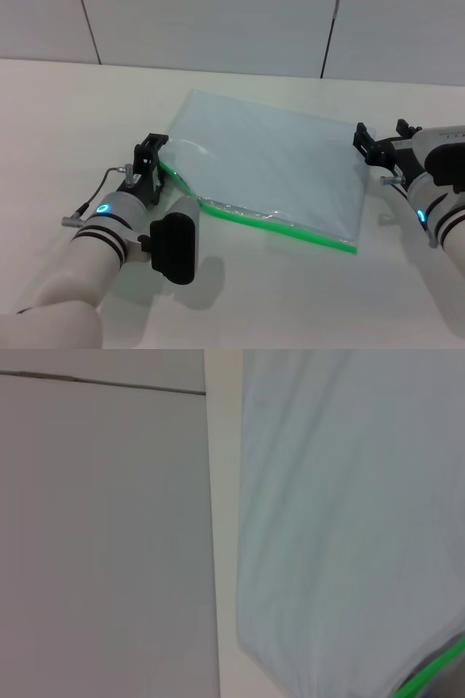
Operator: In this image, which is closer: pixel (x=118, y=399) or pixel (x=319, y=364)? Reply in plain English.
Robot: That would be pixel (x=319, y=364).
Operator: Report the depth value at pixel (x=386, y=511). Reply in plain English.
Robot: It's 25.0 cm away.
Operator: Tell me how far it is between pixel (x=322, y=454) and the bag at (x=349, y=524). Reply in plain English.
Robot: About 4.9 cm.
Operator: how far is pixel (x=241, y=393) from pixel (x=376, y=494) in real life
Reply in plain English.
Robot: I'd say 15.7 cm.
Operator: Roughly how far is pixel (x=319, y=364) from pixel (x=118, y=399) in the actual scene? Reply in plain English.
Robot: Estimated: 18.7 cm.
